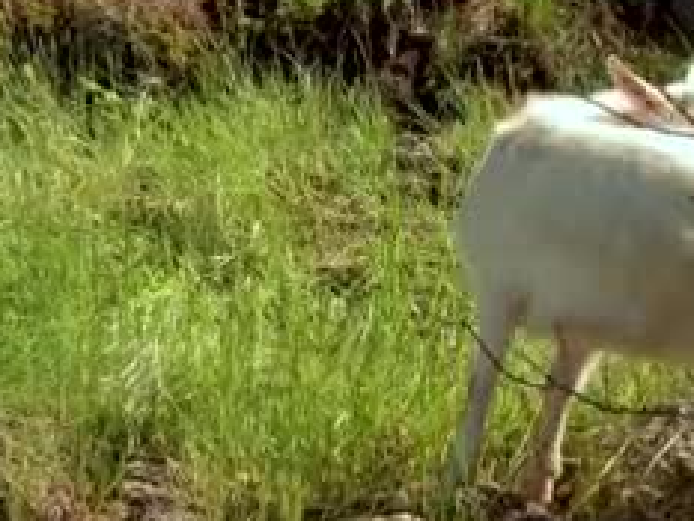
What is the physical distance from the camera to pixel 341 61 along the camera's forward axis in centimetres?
1002

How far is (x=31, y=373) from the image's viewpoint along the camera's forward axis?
265 inches

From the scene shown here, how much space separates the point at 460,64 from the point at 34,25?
1.20 m

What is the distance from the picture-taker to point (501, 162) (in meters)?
6.57

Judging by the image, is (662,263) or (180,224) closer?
(662,263)

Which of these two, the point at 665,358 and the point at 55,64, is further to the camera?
the point at 55,64

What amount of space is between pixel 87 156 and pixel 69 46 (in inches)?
34.0

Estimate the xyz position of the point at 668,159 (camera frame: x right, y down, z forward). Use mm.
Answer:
(580, -183, 6347)

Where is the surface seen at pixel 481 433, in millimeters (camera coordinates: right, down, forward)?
(252, 325, 6631)

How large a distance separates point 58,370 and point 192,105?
2827 millimetres

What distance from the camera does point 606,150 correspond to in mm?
6417

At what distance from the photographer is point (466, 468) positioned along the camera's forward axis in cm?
652

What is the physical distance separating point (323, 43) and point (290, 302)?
268 cm

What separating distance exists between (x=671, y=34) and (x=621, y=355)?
4.15 meters

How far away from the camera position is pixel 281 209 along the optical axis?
870 centimetres

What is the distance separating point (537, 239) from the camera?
21.1 feet

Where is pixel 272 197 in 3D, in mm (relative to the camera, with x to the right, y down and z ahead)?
(-184, -155, 8751)

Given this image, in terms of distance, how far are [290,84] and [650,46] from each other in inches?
48.6

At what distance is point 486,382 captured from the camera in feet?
21.6

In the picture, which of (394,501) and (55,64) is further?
(55,64)

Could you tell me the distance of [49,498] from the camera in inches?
248
